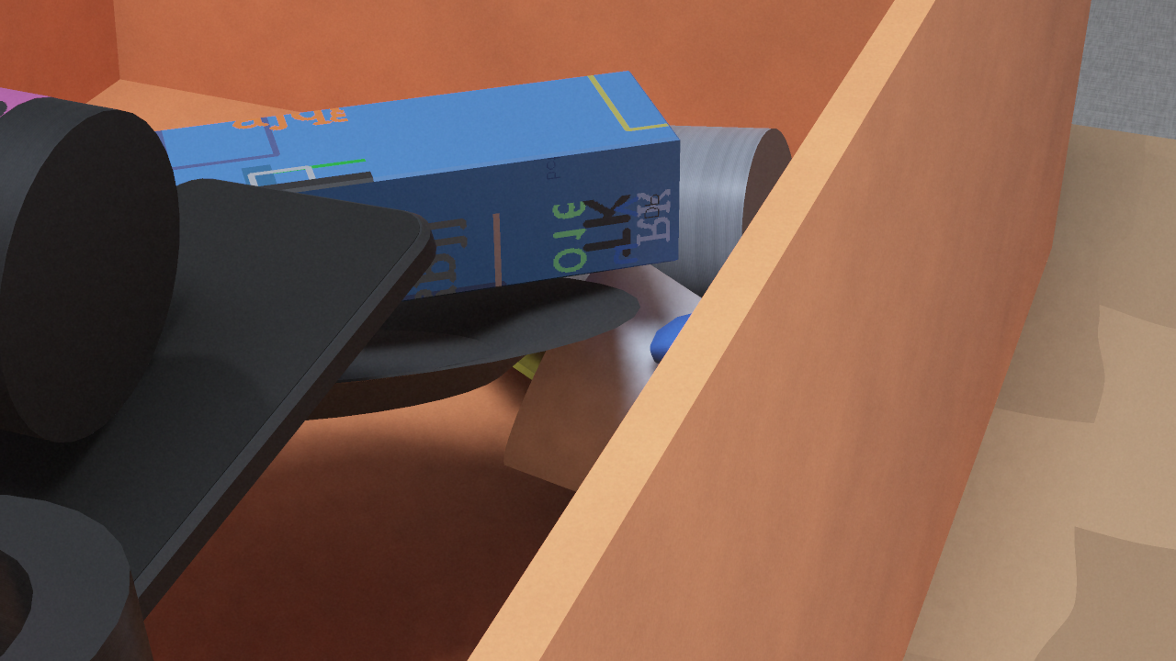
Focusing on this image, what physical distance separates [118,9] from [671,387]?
650 mm

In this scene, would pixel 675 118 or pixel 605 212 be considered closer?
pixel 605 212

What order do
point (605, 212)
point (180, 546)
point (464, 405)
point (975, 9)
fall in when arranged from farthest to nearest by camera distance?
point (464, 405), point (605, 212), point (975, 9), point (180, 546)

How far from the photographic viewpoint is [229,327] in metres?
0.445

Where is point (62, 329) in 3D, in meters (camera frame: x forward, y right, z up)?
(0.404, -0.100, 0.000)

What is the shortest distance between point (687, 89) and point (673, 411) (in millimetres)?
544

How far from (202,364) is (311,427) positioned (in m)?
0.230

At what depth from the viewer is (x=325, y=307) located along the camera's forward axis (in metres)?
0.443

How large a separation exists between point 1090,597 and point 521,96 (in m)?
0.218

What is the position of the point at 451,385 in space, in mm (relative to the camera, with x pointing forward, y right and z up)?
(492, -32, -13)

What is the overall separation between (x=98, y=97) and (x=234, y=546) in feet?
1.076

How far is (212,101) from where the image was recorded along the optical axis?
879 millimetres

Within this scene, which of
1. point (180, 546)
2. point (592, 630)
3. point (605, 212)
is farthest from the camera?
point (605, 212)

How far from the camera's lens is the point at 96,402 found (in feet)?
1.384

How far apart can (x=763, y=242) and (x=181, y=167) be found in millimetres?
245

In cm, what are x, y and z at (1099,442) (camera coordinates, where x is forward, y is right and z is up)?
(67.9, 16.4, -3.6)

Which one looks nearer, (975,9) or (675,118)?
(975,9)

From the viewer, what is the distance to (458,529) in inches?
24.45

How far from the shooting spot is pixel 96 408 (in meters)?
0.422

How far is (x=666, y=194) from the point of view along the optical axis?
543 millimetres

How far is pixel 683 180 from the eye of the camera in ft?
2.049

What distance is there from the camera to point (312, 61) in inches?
33.80
